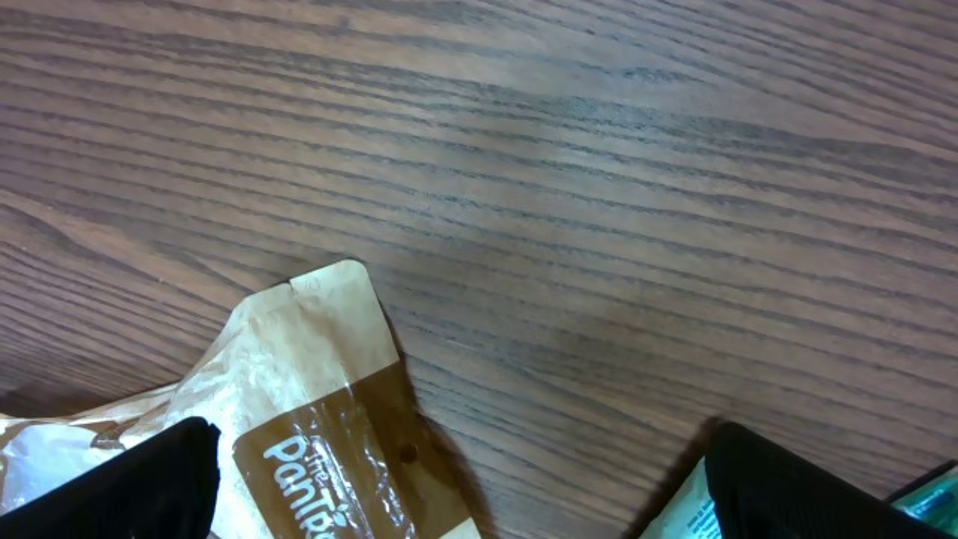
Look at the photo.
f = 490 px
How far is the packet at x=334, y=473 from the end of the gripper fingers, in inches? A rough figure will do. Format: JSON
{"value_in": 4}
